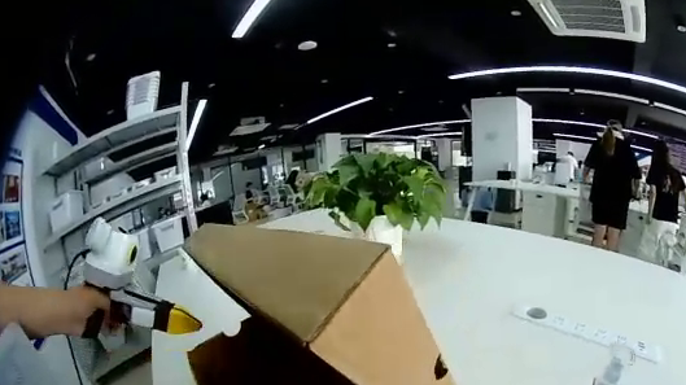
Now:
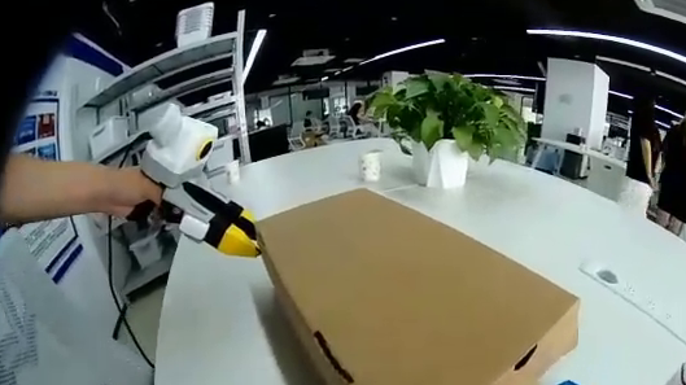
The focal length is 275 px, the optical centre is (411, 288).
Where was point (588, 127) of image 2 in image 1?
[516, 160]
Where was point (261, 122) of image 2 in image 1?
[204, 195]
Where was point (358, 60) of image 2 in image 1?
[292, 125]
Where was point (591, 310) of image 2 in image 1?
[521, 349]
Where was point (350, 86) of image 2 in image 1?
[287, 152]
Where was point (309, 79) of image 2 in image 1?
[247, 148]
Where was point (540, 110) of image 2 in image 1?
[468, 153]
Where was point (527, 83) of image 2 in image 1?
[454, 127]
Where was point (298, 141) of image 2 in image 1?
[242, 215]
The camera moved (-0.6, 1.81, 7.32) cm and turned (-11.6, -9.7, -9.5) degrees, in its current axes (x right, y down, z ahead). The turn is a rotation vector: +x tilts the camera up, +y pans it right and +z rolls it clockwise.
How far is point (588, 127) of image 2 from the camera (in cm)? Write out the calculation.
Same point in image 1: (516, 160)
Lens distortion: too large to triangulate
Depth by eye ~ 359.9 cm
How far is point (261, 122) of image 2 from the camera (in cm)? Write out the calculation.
Same point in image 1: (204, 195)
Lens distortion: too large to triangulate
Depth by eye ~ 474.8 cm
